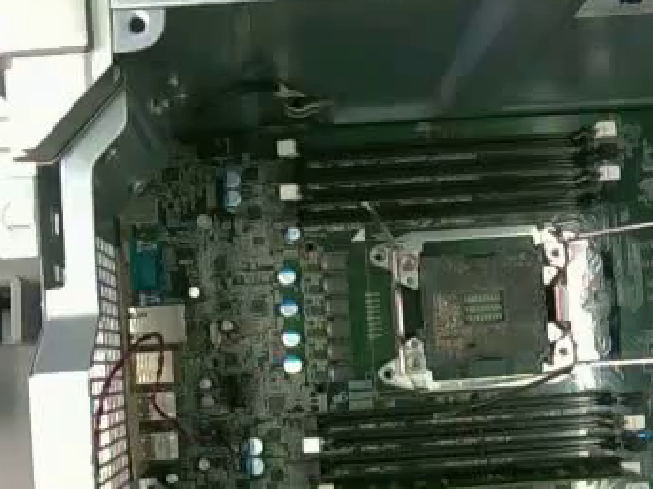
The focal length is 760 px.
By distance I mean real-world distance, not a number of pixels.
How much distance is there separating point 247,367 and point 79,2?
188mm

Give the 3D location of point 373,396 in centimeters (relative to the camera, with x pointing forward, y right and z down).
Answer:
(35.4, 2.2, 7.2)

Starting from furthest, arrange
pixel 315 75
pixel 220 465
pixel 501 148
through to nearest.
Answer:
pixel 501 148 → pixel 220 465 → pixel 315 75

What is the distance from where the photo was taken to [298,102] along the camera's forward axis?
0.345m

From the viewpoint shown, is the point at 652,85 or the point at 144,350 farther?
the point at 652,85

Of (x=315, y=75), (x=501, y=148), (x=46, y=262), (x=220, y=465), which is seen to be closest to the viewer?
(x=46, y=262)

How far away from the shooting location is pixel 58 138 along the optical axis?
0.220 meters

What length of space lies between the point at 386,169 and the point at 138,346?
0.143 metres

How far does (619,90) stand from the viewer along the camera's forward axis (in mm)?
359

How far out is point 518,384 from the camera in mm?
357

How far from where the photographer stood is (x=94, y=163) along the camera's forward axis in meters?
0.226

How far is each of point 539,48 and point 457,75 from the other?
34 millimetres

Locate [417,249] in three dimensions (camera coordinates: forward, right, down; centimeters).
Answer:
(36.4, 4.3, 0.3)

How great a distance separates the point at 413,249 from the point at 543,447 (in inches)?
4.42

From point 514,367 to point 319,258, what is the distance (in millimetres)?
106

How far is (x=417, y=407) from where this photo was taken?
353 millimetres

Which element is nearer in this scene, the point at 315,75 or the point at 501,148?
the point at 315,75

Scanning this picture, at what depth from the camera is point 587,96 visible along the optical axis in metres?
0.364

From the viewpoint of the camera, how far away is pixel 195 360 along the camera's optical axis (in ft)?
1.156

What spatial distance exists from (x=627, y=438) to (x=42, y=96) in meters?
0.286

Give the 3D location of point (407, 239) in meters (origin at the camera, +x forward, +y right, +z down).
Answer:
(0.365, 0.038, -0.002)

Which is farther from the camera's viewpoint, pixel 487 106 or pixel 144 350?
pixel 487 106

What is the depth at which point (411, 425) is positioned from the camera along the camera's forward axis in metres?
0.352
